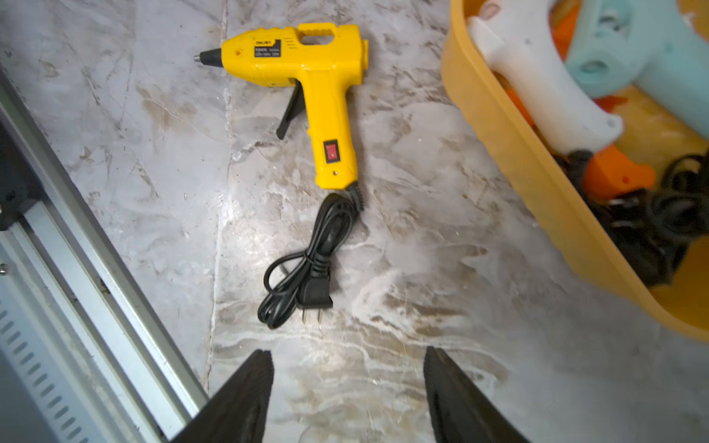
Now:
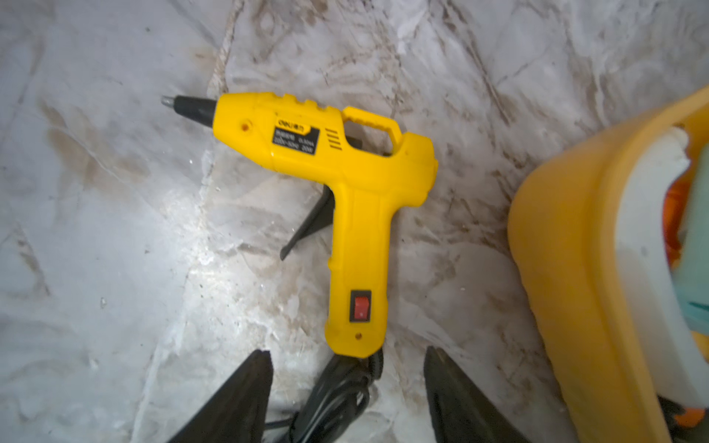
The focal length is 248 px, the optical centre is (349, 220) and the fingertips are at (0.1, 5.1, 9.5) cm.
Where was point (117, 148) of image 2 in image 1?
[177, 101]
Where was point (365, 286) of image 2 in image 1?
[332, 137]
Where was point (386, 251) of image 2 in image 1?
[343, 112]
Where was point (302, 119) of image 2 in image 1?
[269, 37]
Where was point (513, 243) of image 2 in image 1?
[448, 89]
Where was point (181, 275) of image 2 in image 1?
[224, 170]
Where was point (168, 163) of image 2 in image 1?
[205, 102]
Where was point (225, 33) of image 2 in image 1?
[222, 12]
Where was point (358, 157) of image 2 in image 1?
[308, 49]
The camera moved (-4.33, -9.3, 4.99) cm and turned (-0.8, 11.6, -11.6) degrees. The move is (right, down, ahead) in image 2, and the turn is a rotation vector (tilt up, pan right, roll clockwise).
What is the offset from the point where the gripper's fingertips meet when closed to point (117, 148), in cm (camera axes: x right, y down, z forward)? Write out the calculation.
In image 1: (177, 101)
Lens distortion: small
With the camera's turn undone = (177, 101) rotated by (0.8, -11.6, 11.6) degrees = (123, 31)
Disparity in y = 31 - 148 = -117 px
Pixels from centre = 31 - 220 = -189 px
Depth = (focal length * move down - pixels from centre * move ahead) / disparity = (248 * (-9.3) - (-189) * 4.99) / (-117) = (-2306.4 - (-943.11)) / (-117) = -1363.29 / (-117) = 11.7 cm
Right of the camera ~ -11.0 cm
Down from the camera ~ -3.2 cm
Offset = (right, down, depth) - fingertips = (-11.0, -3.2, 11.7) - (0.1, 5.1, 9.5) = (-11.1, -8.3, 2.2) cm
Between the fingers? no
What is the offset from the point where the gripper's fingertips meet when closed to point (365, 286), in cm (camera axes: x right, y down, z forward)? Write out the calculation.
In image 1: (332, 137)
Lens distortion: small
With the camera's turn undone = (332, 137) rotated by (0.8, -11.6, 11.6) degrees = (299, 124)
Disparity in y = 124 - 286 = -162 px
Pixels from centre = 124 - 220 = -96 px
Depth = (focal length * move down - pixels from centre * move ahead) / disparity = (248 * (-9.3) - (-96) * 4.99) / (-162) = (-2306.4 - (-479.04)) / (-162) = -1827.36 / (-162) = 11.3 cm
Right of the camera ~ 0.7 cm
Down from the camera ~ 2.8 cm
Offset = (right, down, depth) - fingertips = (0.7, 2.8, 11.3) - (0.1, 5.1, 9.5) = (0.6, -2.3, 1.8) cm
Between the fingers? no
